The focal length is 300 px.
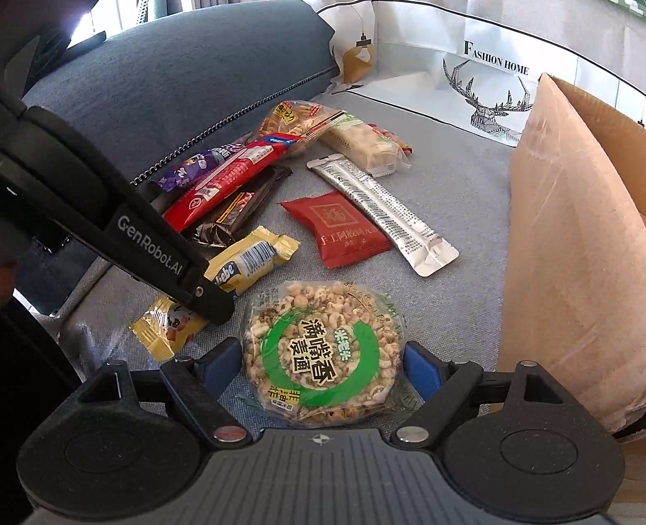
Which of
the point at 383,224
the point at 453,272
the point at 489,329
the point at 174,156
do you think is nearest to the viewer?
the point at 489,329

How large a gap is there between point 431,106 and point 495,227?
269 mm

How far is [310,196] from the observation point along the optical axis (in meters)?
0.27

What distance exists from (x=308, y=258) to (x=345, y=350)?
10.0 centimetres

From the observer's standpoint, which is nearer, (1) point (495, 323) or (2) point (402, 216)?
(1) point (495, 323)

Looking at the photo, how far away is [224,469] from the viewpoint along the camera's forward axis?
0.145 feet

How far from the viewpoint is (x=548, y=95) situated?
188mm

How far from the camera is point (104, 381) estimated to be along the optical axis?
6.9 cm

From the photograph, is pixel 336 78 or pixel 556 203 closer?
pixel 556 203

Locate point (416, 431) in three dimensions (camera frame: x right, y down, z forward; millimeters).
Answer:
(20, 36, 57)

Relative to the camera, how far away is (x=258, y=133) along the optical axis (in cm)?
31.7

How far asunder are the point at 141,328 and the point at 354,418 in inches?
4.92

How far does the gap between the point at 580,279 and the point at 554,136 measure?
0.443ft

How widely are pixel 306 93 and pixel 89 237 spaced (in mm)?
450

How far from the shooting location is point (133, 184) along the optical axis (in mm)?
229

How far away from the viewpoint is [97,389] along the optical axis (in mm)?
65

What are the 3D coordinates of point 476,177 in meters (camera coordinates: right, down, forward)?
(0.165, -0.093, 0.297)

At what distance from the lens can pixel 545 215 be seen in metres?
0.16

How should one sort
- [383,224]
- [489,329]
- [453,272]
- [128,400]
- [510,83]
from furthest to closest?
[510,83], [383,224], [453,272], [489,329], [128,400]

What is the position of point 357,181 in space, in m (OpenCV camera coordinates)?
(0.031, -0.073, 0.270)

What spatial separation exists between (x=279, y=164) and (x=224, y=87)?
0.12 m

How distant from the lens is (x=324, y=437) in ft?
0.18

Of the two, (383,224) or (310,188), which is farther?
(310,188)
